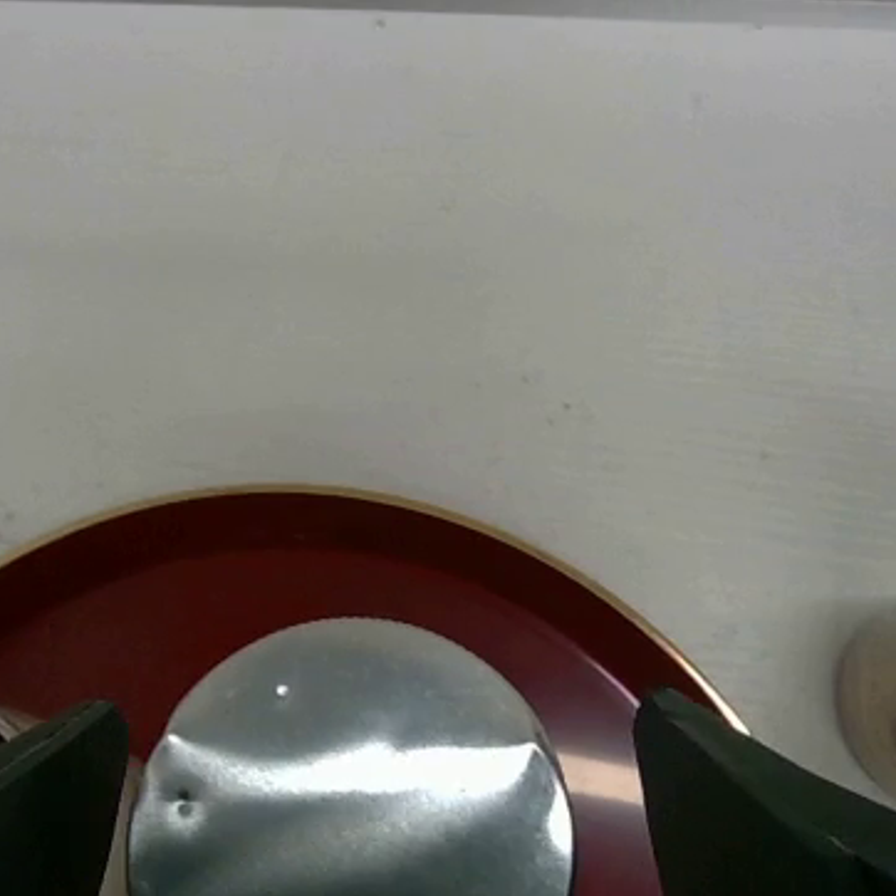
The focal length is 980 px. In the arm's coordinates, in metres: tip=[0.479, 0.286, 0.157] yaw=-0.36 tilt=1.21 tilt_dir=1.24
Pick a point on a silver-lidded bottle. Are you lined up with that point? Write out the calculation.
Silver-lidded bottle: pixel (350, 845)
Going straight down, the gripper lands at: (377, 718)
Error right in the image ≈ 0.000 m
Error up in the image ≈ -0.021 m
Image right, in the arm's axes = (cos(yaw), sin(yaw)) = (cos(-0.36), sin(-0.36)) = (0.936, -0.352)
Image up, in the arm's axes = (-sin(yaw), cos(yaw)) = (0.352, 0.936)
Move = error right × image right + error up × image up = 0.000 × (0.936, -0.352) + (-0.021) × (0.352, 0.936) = (-0.007, -0.020) m
Target = tip + move = (0.479, 0.286) + (-0.007, -0.020) = (0.472, 0.266) m
Length of the move = √((-0.007)² + (-0.020)²) = 0.021 m
Lined up (within 0.02 m)? 0.021 ≥ 0.02, so no
